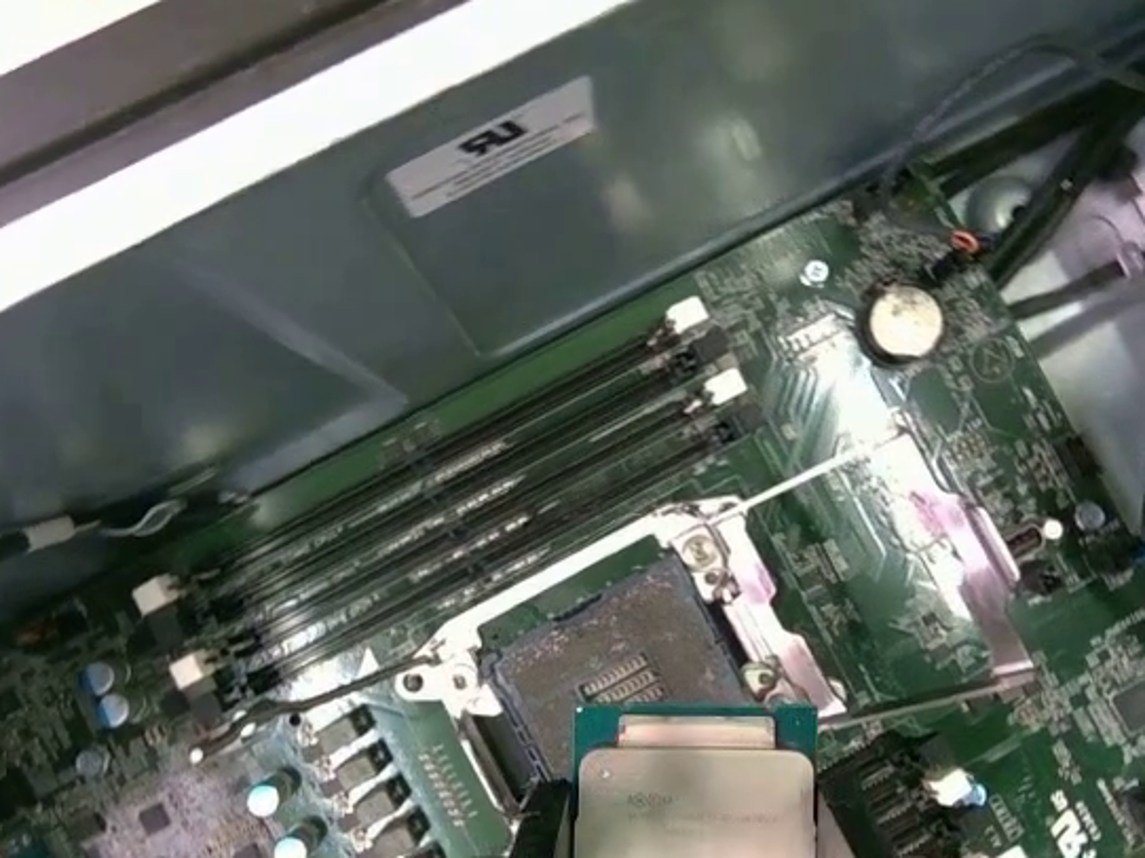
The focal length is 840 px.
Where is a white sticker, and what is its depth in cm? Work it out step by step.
Position in the image: (495, 148)
Edge pixels: (399, 197), (592, 101)
Apparent size = sqrt((592 - 399)**2 + (197 - 101)**2) = 216 px
True size ~ 3.0 cm
Distance = focal length * true size / apparent size = 840 * 3.0 / 216 = 11.7 cm
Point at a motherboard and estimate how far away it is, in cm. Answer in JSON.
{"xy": [801, 480], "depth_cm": 22.7}
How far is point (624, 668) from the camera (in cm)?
22.0
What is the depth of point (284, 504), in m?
0.220
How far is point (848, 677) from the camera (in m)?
0.226
